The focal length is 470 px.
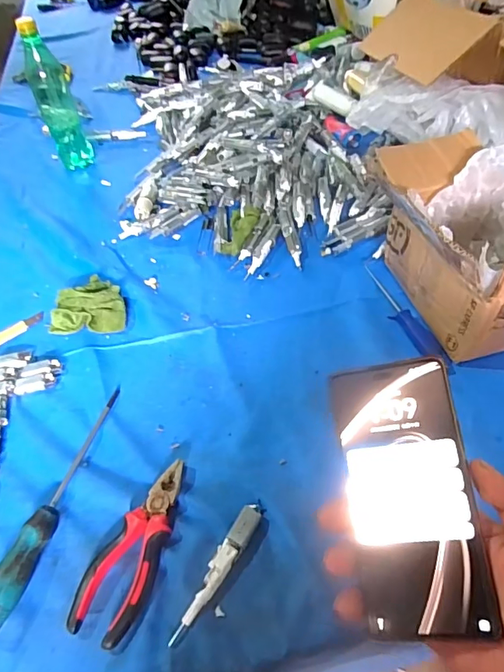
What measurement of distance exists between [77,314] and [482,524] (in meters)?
0.51

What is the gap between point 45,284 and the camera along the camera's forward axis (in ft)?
2.20

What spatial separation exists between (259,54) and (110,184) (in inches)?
23.34

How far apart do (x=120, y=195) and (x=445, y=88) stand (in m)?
0.55

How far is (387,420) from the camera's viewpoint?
306 millimetres

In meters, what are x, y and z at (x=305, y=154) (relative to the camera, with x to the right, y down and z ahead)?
(0.094, -0.319, 0.819)

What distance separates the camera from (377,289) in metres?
0.61

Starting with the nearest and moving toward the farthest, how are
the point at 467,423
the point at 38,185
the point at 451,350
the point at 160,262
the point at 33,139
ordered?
the point at 467,423 < the point at 451,350 < the point at 160,262 < the point at 38,185 < the point at 33,139

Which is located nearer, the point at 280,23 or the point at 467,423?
the point at 467,423

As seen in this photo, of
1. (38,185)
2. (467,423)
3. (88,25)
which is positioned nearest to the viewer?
(467,423)

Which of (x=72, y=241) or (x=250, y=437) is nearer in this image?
(x=250, y=437)

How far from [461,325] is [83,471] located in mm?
423

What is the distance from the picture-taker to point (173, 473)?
1.497ft

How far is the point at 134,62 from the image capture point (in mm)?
1196

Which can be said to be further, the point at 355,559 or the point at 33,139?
the point at 33,139

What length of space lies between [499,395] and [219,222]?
0.45 metres

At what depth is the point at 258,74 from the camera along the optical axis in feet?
3.21

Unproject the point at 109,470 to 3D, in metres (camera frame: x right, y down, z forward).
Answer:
(-0.146, 0.137, 0.476)

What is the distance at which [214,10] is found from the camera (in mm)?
1265

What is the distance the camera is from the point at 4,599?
382 mm

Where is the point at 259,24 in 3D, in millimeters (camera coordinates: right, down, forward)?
(20, -806, 1208)

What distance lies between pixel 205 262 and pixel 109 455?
1.018 ft

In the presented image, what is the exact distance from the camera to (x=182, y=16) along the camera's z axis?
132.7cm
